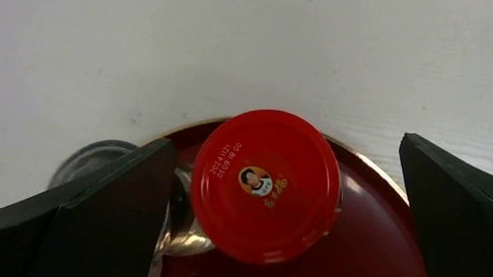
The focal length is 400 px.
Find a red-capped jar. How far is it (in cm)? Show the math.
Location: (265, 185)
Endpoints: (265, 110), (265, 263)
Apparent span = 263 - 110 = 153 px
Real span ≈ 6.5 cm
Distance = focal length × real span / apparent span = 400 × 6.5 / 153 = 17.0 cm
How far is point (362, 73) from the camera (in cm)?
32.6
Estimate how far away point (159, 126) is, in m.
0.332
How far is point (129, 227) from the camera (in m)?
0.109
